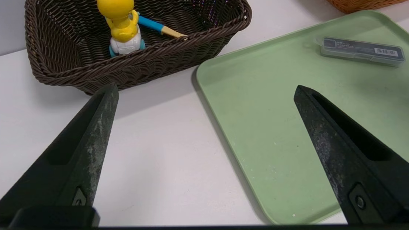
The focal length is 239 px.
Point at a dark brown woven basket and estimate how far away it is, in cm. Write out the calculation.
Position in the image: (138, 71)
Edge pixels: (26, 47), (246, 1)
Size in the image = sqrt((246 - 26)^2 + (47 - 1)^2) = 225 px
Real size: about 30.4 cm
Distance from the camera = focal length * real size / size in the image = 239 * 30.4 / 225 = 32.3 cm
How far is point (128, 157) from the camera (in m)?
0.33
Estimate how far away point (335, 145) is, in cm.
8.8
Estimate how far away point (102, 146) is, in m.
0.10
